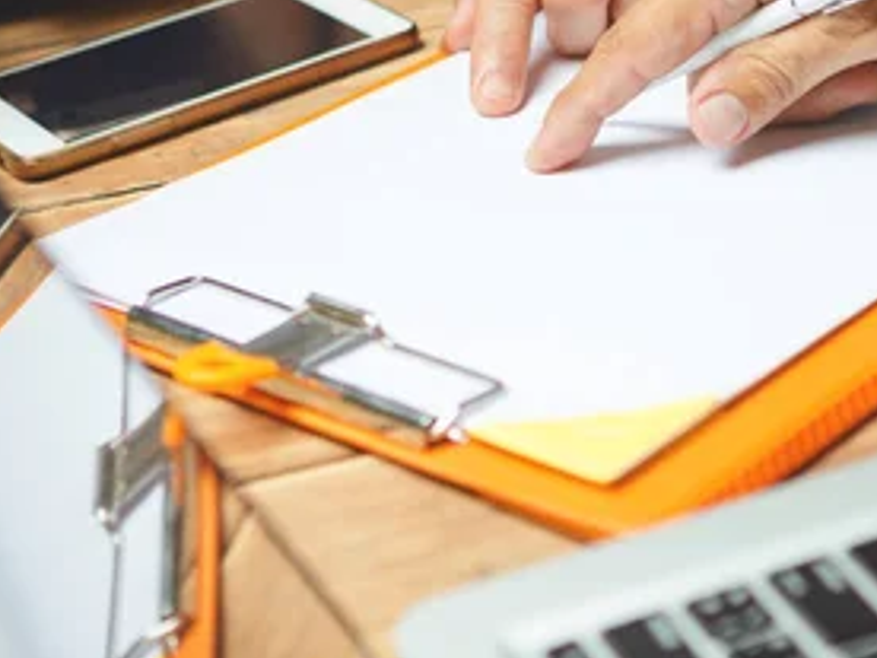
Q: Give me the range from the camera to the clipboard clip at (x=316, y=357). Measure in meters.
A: 0.593
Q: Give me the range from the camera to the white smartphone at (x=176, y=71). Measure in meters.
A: 0.747
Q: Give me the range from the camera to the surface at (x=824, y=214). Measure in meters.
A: 0.645
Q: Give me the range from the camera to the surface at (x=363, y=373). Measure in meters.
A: 0.592
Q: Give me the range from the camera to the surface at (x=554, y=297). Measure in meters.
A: 0.615
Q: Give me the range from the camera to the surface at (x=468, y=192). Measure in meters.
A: 0.666
